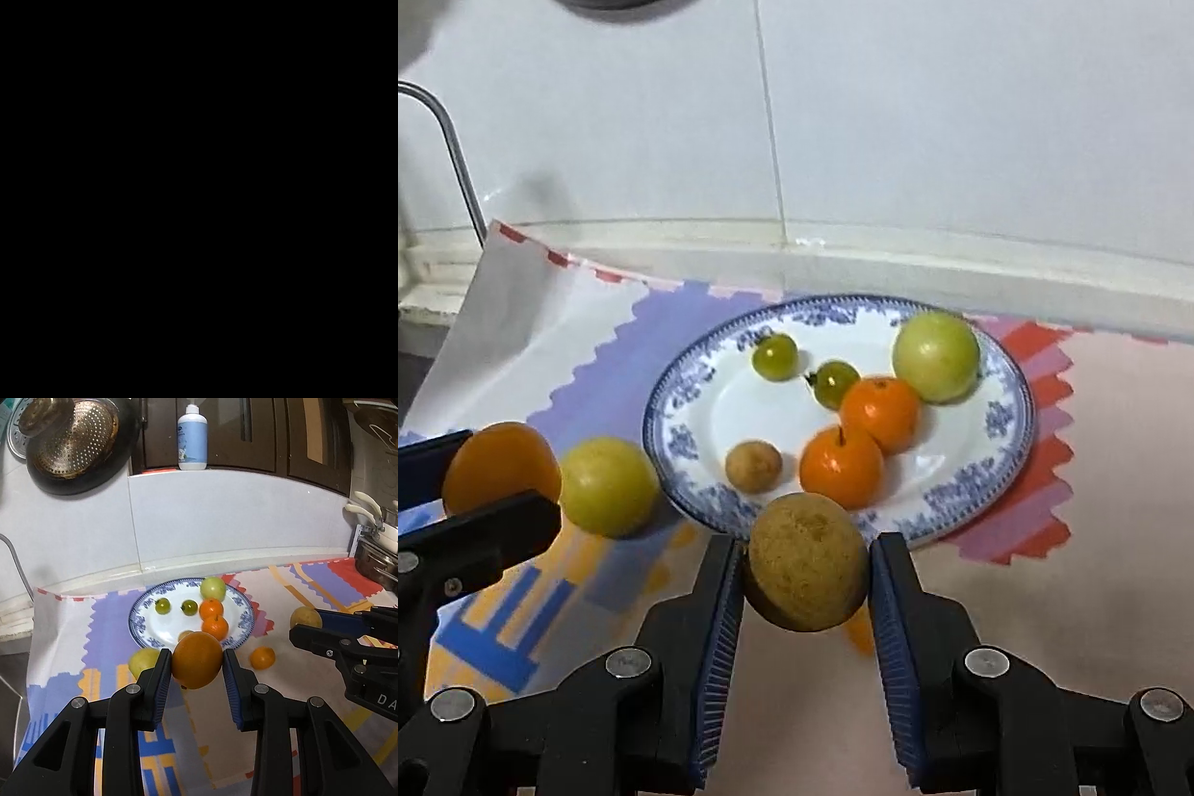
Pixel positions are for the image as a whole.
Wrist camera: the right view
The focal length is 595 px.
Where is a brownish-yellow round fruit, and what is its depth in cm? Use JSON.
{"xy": [808, 562], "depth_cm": 10.6}
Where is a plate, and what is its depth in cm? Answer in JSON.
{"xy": [1005, 437], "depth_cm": 29.3}
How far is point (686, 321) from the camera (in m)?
0.436
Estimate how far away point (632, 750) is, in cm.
6.4
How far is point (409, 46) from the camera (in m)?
0.418
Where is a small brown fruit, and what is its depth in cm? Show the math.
Location: (751, 467)
Opposite edges: (723, 467), (783, 467)
Size in the image = 783 - 723 = 60 px
True size: about 2.9 cm
Distance from the camera = focal length * true size / size in the image = 595 * 2.9 / 60 = 28.8 cm
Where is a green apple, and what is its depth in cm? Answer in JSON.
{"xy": [934, 357], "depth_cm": 31.2}
